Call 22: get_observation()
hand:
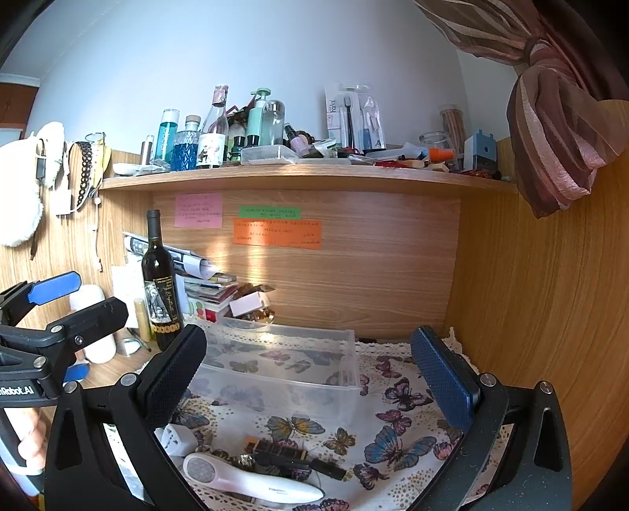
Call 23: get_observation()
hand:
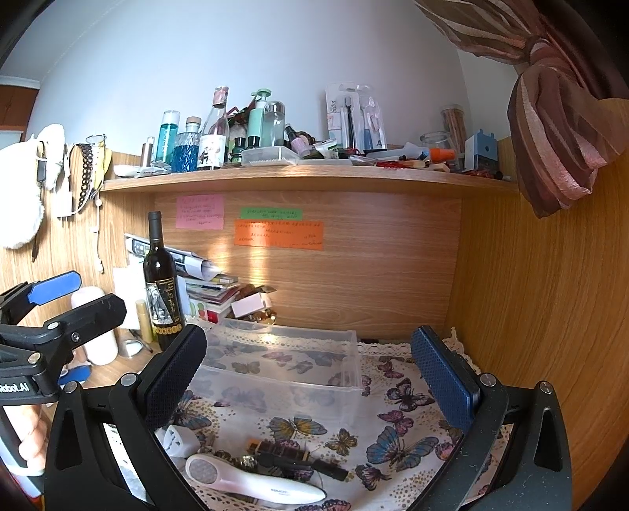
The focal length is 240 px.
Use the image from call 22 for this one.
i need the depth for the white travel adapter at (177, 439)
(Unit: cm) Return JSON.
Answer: {"answer_cm": 19.7}
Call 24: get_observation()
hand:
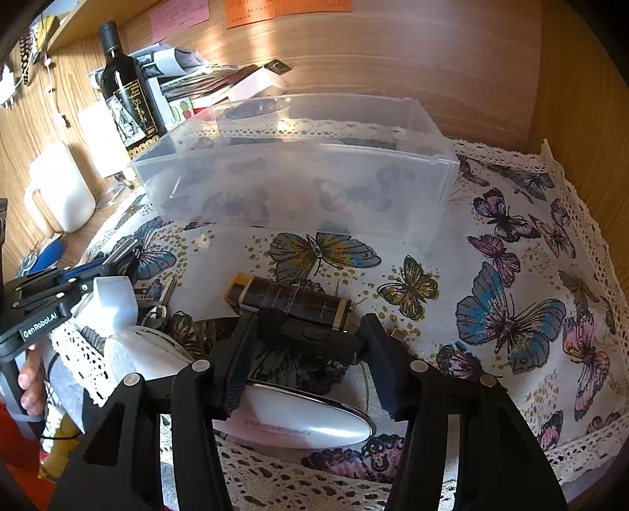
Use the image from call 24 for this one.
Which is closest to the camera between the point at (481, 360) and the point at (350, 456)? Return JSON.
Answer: {"answer": "point at (350, 456)"}
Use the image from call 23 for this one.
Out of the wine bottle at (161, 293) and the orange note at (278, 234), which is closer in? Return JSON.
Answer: {"answer": "wine bottle"}
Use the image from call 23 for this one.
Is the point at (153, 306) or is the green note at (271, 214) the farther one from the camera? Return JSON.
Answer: {"answer": "green note at (271, 214)"}
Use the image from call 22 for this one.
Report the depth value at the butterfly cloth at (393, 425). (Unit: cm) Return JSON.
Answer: {"answer_cm": 27.3}
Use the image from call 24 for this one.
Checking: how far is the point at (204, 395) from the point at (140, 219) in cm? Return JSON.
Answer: {"answer_cm": 24.4}
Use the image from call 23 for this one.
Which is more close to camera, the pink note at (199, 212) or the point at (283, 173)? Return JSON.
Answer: {"answer": "point at (283, 173)"}
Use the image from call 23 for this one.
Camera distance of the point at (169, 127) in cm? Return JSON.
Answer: {"answer_cm": 41.1}
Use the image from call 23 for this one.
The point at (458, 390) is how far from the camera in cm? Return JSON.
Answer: {"answer_cm": 6.0}
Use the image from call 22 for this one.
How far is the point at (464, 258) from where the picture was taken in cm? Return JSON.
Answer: {"answer_cm": 43.5}
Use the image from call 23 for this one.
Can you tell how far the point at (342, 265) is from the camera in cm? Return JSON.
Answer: {"answer_cm": 52.8}
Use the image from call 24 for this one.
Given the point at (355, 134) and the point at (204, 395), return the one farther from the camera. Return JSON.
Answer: {"answer": "point at (355, 134)"}
